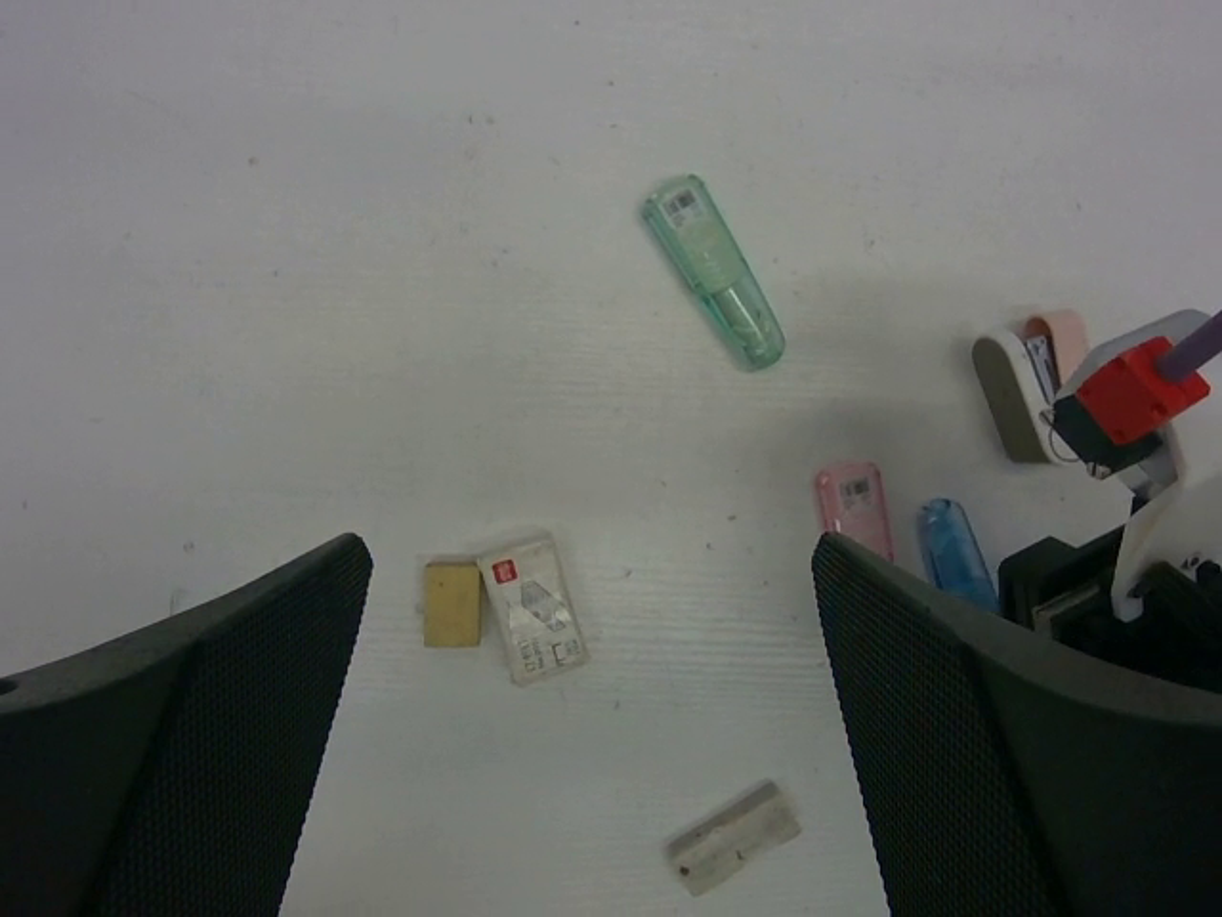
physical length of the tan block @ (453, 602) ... 3.3 cm
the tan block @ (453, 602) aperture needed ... 2.1 cm
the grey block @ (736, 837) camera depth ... 31.0 cm
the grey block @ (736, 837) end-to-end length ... 5.6 cm
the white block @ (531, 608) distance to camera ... 29.2 cm
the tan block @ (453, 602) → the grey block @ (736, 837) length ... 15.4 cm
